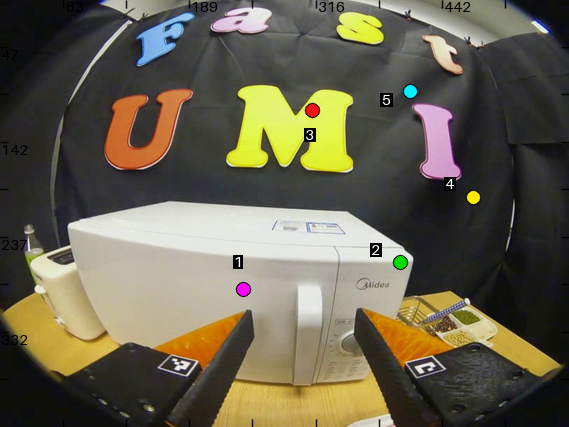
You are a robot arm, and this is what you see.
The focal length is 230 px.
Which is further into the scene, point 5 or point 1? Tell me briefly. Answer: Probably point 5.
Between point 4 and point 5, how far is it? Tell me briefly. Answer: Close to 19.0 inches.
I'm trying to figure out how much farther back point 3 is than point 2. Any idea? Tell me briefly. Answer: 15.7 inches.
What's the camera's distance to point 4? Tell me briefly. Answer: It's 22.7 inches away.
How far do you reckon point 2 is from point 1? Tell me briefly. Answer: Looks like 5.8 inches.
